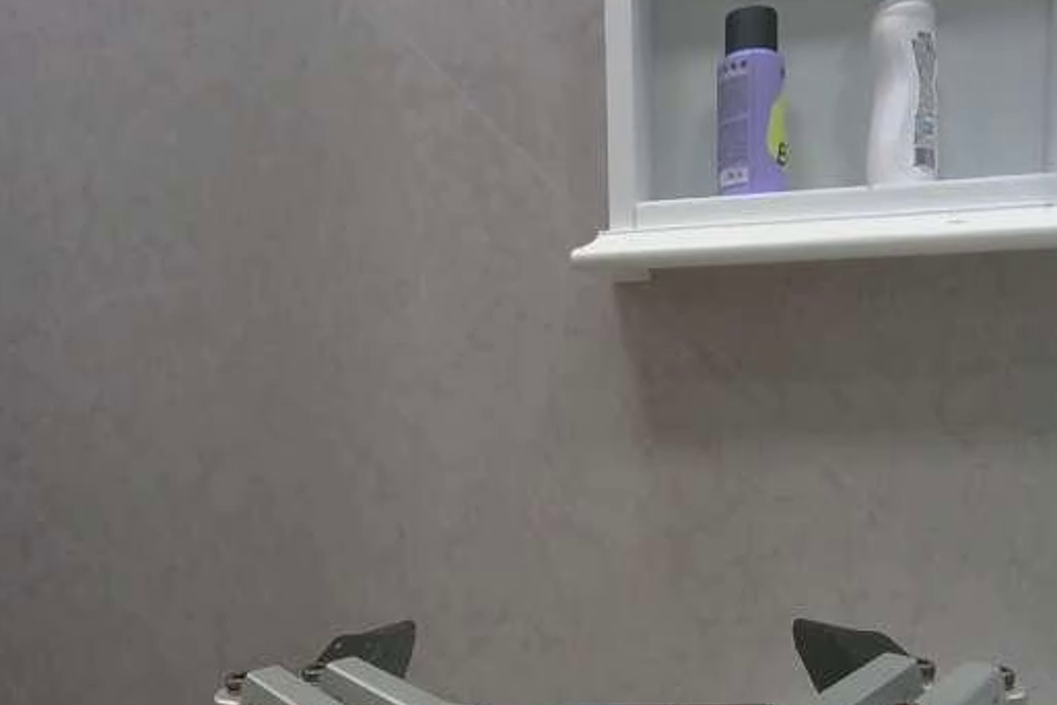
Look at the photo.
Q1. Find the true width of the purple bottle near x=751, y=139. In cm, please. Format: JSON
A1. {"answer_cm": 3.5}

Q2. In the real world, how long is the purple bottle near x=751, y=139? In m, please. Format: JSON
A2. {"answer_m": 0.100}

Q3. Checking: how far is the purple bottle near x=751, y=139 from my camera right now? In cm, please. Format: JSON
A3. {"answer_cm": 45.2}

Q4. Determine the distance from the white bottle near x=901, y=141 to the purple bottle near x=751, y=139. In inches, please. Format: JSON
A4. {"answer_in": 3.1}

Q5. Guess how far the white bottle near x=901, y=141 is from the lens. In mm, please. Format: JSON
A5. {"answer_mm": 435}

